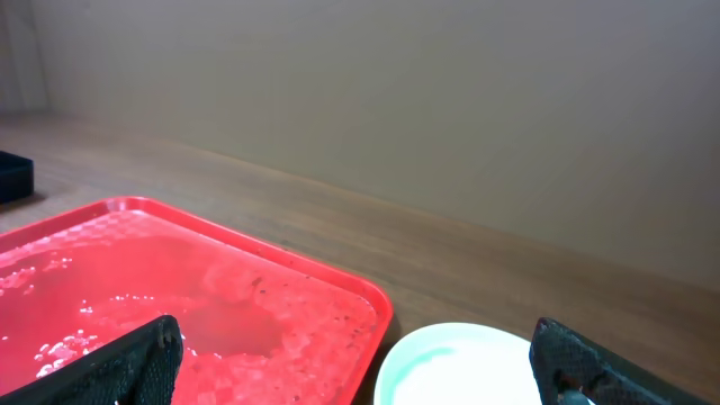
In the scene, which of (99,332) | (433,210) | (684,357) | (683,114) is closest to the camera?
(99,332)

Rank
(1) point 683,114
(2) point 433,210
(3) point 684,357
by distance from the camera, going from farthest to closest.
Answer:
1. (2) point 433,210
2. (1) point 683,114
3. (3) point 684,357

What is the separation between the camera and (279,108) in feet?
2.184

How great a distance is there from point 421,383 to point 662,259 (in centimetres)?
46.4

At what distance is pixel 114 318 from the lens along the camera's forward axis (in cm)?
32.3

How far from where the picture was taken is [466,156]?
582 mm

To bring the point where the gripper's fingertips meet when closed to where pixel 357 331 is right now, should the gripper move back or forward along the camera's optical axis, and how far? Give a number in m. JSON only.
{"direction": "forward", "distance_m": 0.257}

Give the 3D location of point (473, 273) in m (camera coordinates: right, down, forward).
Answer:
(0.153, 0.096, 0.478)

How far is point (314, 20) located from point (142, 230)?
0.408m

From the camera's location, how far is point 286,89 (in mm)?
647

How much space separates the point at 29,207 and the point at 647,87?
32.20 inches

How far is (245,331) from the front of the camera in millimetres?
331

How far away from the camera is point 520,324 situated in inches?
15.64

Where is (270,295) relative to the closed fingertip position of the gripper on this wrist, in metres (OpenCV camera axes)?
(-0.089, 0.063, 0.284)

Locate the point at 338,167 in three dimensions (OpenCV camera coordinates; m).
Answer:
(-0.034, -0.062, 0.666)

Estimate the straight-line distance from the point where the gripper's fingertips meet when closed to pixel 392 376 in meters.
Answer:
0.230

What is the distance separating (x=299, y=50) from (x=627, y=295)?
60.9 centimetres

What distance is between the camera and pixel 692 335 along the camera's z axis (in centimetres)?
42.2

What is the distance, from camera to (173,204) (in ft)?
1.743

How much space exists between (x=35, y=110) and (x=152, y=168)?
1.484 ft

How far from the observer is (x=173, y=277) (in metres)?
0.384

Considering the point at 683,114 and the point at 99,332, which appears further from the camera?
the point at 683,114

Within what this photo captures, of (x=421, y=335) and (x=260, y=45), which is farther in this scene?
(x=260, y=45)

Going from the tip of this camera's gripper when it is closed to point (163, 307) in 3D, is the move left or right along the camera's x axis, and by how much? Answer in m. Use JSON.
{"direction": "left", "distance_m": 0.182}

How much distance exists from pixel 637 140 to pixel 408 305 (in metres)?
0.393

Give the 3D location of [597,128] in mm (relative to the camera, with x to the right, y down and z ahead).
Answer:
(338, -101, 506)

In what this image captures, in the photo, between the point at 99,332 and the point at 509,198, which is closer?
the point at 99,332
